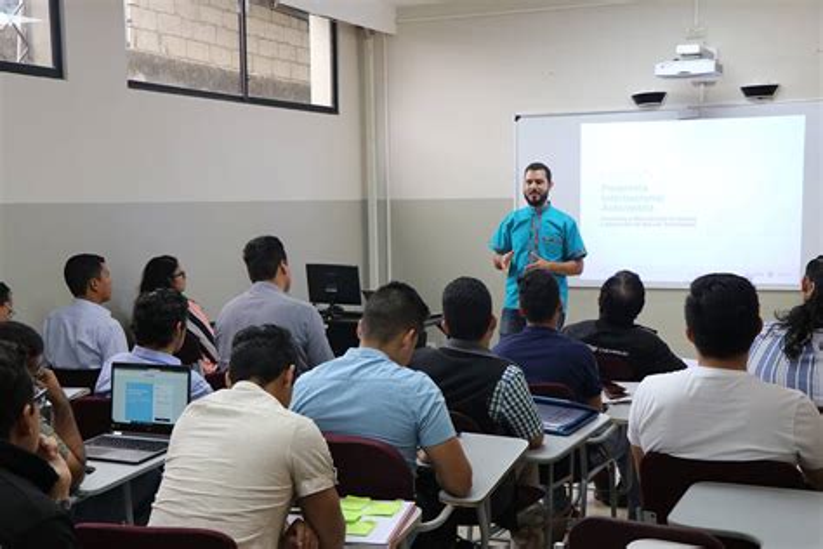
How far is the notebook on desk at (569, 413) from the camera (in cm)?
289.1
